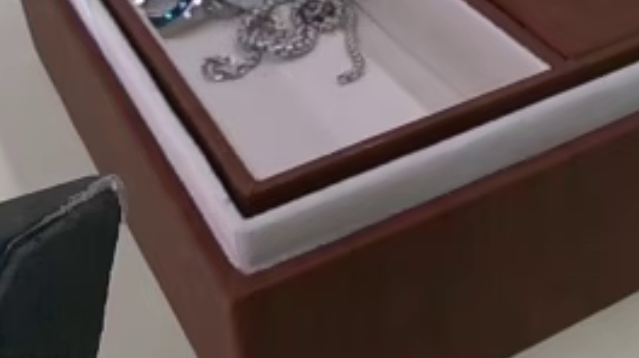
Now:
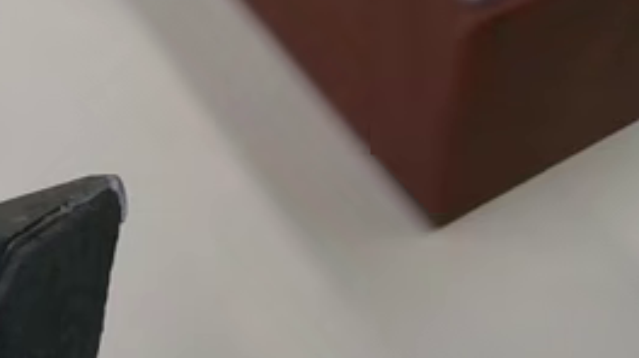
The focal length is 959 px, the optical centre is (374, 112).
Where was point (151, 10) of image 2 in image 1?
hidden
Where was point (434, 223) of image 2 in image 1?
out of view
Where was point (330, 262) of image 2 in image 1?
out of view
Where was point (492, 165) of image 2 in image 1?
out of view
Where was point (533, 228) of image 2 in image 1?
out of view
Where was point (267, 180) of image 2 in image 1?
out of view
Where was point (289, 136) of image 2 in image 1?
out of view
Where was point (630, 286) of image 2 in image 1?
out of view
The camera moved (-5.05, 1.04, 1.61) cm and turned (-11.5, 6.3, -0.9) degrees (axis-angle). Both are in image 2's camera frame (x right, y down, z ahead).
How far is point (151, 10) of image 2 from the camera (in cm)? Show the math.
Match in image 1: hidden, so can't triangulate
Depth by eye ≈ 20.0 cm
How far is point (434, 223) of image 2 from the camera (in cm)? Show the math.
Match in image 1: out of view, so can't triangulate
Depth by eye ≈ 16.2 cm
